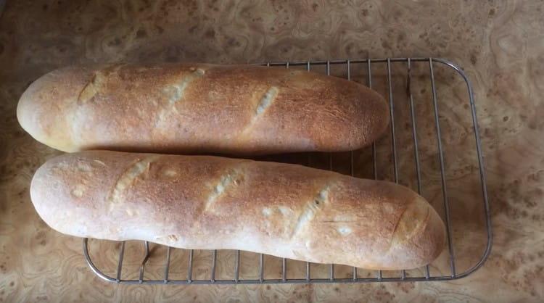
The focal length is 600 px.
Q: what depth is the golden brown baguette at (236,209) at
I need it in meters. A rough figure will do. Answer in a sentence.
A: The golden brown baguette at (236,209) sits 0.54 meters from the camera.
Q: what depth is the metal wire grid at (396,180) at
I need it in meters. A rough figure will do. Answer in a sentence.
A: The metal wire grid at (396,180) sits 0.61 meters from the camera.
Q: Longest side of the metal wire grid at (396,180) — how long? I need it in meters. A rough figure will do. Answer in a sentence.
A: Based on the photo, the length of the metal wire grid at (396,180) is estimated at 0.38 meters.
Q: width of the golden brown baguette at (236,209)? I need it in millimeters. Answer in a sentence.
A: The golden brown baguette at (236,209) is approximately 79 millimeters in width.
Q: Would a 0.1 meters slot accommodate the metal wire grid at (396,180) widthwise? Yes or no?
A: No
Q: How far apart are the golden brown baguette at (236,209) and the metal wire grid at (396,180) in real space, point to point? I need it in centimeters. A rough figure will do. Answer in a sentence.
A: The actual distance between the golden brown baguette at (236,209) and the metal wire grid at (396,180) is close to 18 centimeters.
